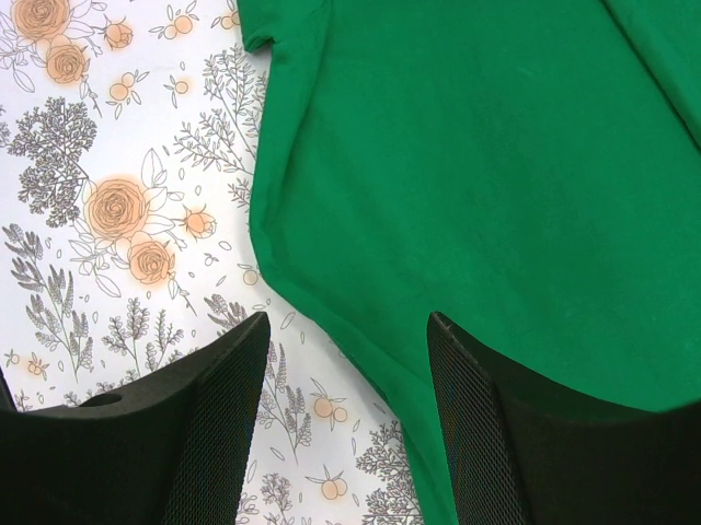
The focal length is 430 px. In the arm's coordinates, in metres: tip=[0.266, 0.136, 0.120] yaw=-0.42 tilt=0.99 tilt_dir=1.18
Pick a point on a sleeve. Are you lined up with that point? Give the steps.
Sleeve: pixel (266, 19)
Going straight down, the gripper lands at: (356, 320)
Offset right in the image ≈ -0.056 m
Offset up in the image ≈ 0.183 m
Image right, in the arm's axes = (cos(yaw), sin(yaw)) = (cos(-0.42), sin(-0.42)) = (0.913, -0.408)
Image up, in the arm's axes = (-sin(yaw), cos(yaw)) = (0.408, 0.913)
Move = offset right · image right + offset up · image up = -0.056 · (0.913, -0.408) + 0.183 · (0.408, 0.913) = (0.024, 0.190) m
New position = tip + move = (0.266, 0.136) + (0.024, 0.190) = (0.290, 0.326) m
Distance to move = √(0.024² + 0.190²) = 0.192 m
Lined up (within 0.02 m)? 0.192 ≥ 0.02, so no
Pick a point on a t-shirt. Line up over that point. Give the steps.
T-shirt: pixel (480, 161)
Going straight down, the gripper lands at: (356, 320)
Offset right in the image ≈ 0.074 m
Offset up in the image ≈ 0.095 m
Image right, in the arm's axes = (cos(yaw), sin(yaw)) = (cos(-0.42), sin(-0.42)) = (0.913, -0.408)
Image up, in the arm's axes = (-sin(yaw), cos(yaw)) = (0.408, 0.913)
Move = offset right · image right + offset up · image up = 0.074 · (0.913, -0.408) + 0.095 · (0.408, 0.913) = (0.106, 0.057) m
New position = tip + move = (0.266, 0.136) + (0.106, 0.057) = (0.372, 0.193) m
Distance to move = √(0.106² + 0.057²) = 0.120 m
Lined up to begin with (within 0.02 m)? 0.120 ≥ 0.02, so no
